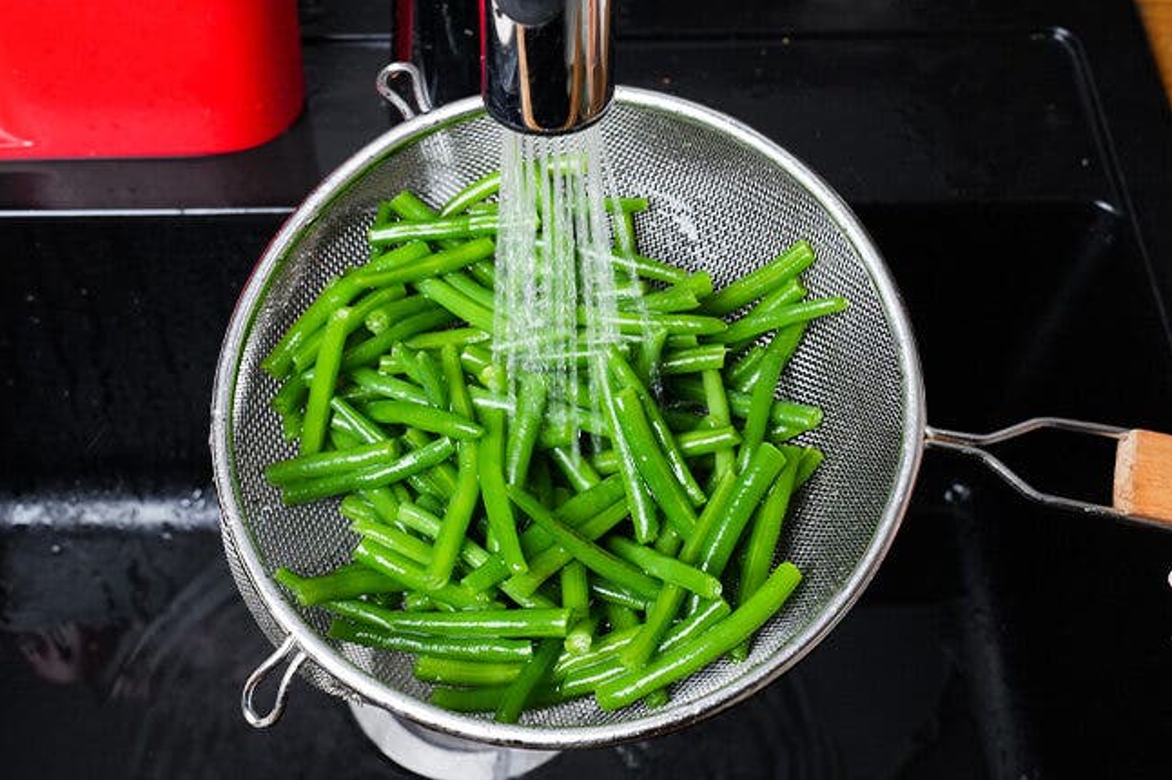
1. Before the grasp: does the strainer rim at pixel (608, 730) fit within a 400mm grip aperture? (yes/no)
yes
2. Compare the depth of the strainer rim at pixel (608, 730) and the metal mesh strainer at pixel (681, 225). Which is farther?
metal mesh strainer
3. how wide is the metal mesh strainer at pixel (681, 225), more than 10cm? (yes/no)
yes
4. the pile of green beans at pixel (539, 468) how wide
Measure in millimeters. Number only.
153
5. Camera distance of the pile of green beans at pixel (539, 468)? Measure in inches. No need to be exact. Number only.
24
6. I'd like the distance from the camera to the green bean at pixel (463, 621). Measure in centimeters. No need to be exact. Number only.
57
